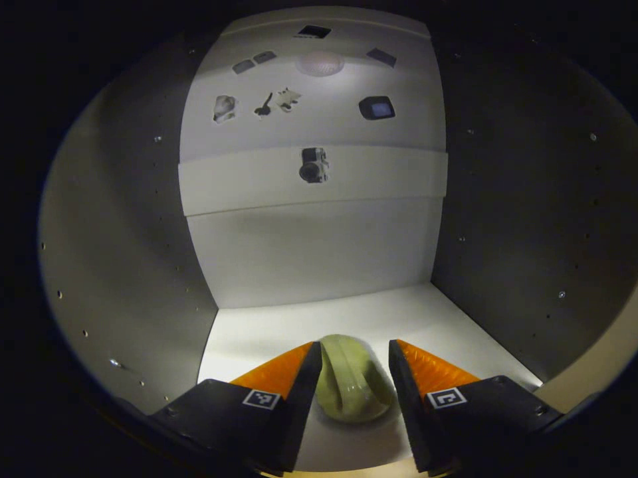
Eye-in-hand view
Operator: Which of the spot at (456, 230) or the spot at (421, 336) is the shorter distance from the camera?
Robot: spot at (421, 336)
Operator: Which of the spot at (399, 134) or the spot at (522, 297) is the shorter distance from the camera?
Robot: spot at (522, 297)
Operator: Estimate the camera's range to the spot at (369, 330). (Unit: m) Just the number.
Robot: 0.235
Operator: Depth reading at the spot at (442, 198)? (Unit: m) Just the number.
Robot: 0.263
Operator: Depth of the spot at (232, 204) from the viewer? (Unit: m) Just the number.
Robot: 0.241
